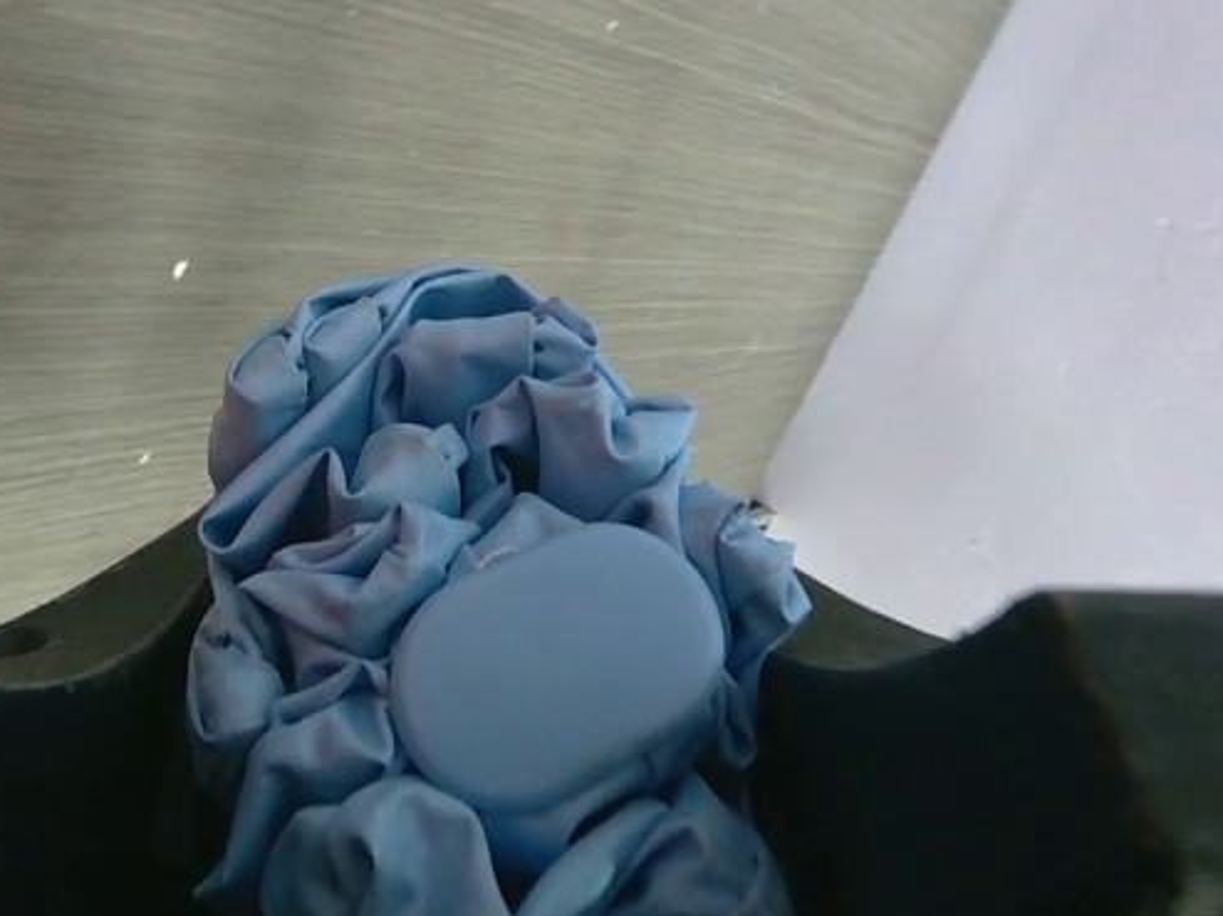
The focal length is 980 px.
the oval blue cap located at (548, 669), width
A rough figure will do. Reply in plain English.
Something like 19 mm.
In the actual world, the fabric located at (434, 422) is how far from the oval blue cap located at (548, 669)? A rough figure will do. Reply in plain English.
Just about 32 mm.
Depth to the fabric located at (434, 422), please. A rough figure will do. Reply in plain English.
The fabric located at (434, 422) sits about 103 mm away.
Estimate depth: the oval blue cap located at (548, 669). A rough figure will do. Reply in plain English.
Depth: 79 mm.
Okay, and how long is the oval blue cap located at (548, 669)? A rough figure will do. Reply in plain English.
I'd say 28 mm.
